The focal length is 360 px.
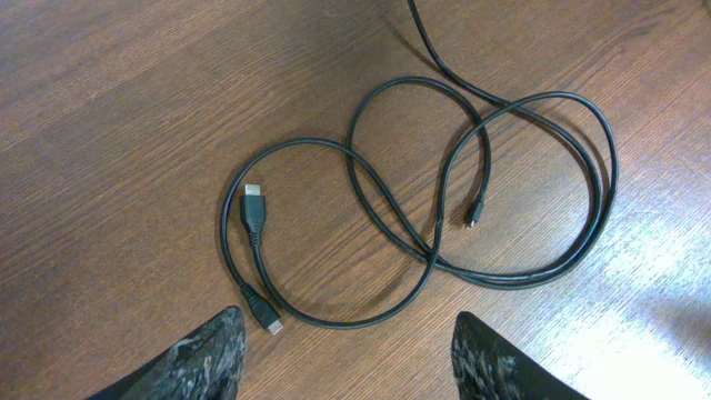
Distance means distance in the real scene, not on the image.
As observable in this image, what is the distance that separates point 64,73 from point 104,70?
34 millimetres

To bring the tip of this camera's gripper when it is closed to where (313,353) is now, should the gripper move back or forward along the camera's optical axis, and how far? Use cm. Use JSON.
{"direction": "forward", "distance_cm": 19.1}

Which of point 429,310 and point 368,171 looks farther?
point 368,171

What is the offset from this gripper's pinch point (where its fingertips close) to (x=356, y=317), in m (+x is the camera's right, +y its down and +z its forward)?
(0.001, 0.062, 0.201)

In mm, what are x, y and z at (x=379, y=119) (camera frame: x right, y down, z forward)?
(22, -78, 345)

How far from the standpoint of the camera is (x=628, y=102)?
14.80 inches

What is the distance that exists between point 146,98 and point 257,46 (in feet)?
0.376

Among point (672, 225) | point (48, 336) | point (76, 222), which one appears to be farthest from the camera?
point (672, 225)

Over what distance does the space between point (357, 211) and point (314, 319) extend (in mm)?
97

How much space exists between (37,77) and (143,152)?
0.410ft

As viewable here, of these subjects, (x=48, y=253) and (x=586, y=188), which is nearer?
(x=48, y=253)

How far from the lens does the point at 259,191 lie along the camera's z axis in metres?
0.309

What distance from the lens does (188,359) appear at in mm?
65

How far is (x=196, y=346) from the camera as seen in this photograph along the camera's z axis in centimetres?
7.0

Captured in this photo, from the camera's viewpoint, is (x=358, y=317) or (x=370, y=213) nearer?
(x=358, y=317)

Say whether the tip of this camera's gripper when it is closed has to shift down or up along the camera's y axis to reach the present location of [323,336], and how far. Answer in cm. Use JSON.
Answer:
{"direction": "down", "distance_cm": 7.5}

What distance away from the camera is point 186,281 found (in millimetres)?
292

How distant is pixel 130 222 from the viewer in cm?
30.0

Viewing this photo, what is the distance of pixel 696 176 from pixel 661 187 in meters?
0.043

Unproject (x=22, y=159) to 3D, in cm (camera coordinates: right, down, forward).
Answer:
(-28.5, -3.6, 30.5)

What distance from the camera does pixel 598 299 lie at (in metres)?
0.319

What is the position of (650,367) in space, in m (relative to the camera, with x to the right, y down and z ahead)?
(0.254, 0.143, 0.308)

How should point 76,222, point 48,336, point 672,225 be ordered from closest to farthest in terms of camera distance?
point 48,336
point 76,222
point 672,225

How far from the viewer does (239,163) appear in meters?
0.321

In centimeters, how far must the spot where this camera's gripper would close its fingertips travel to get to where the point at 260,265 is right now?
21.4

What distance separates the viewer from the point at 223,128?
0.329 meters

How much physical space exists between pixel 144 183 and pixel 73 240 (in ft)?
0.230
